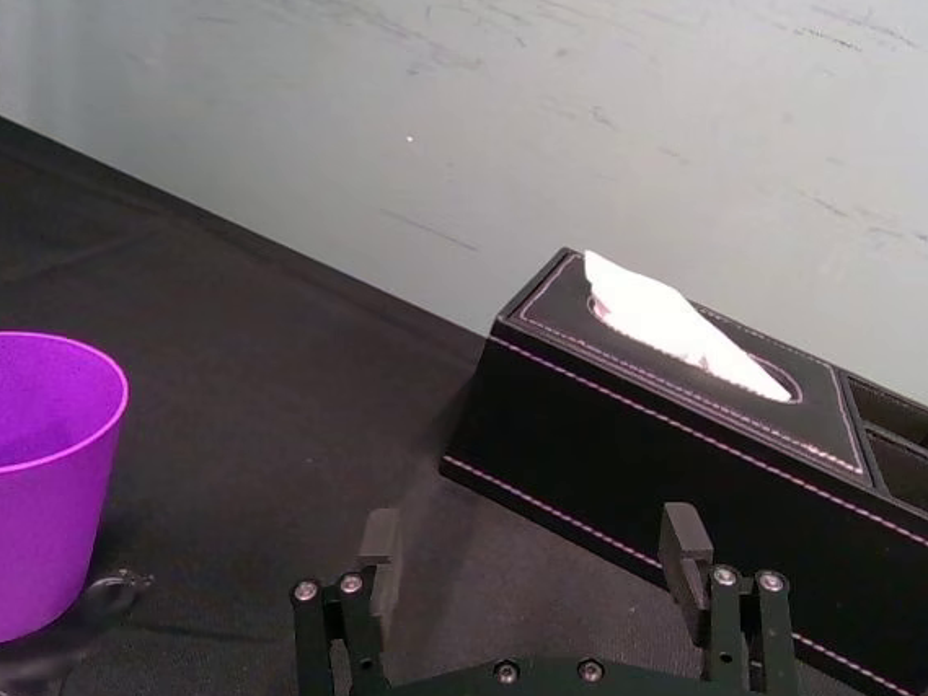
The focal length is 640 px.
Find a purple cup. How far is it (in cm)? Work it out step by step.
Pixel: (44, 398)
Edge pixels: (45, 334), (45, 625)
Apparent size = 625 - 334 = 291 px
Physical size ≈ 9.3 cm
Distance = focal length * physical size / apparent size = 640 * 9.3 / 291 = 20.5 cm
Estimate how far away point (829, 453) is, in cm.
27.1
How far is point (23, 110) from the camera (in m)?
0.859
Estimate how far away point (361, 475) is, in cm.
31.0
